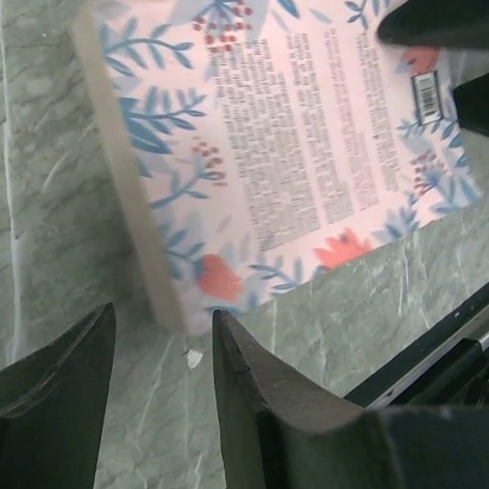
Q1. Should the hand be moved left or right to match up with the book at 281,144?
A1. Right.

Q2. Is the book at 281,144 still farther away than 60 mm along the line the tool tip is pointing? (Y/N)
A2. Y.

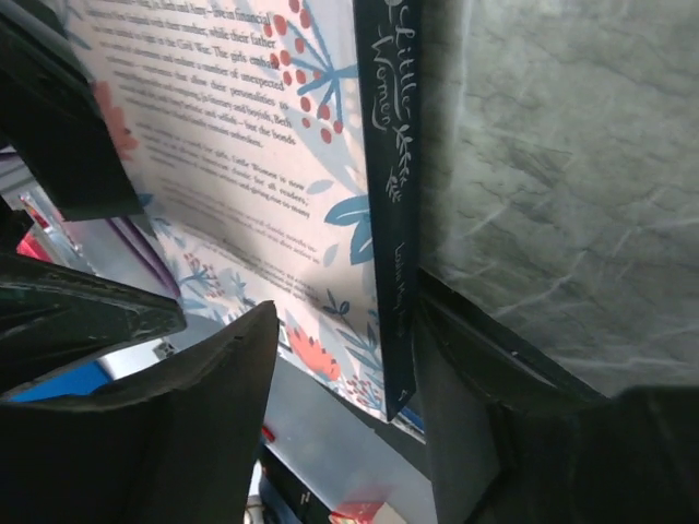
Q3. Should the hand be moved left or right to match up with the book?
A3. Left.

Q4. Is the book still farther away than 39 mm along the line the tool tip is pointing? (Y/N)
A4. N.

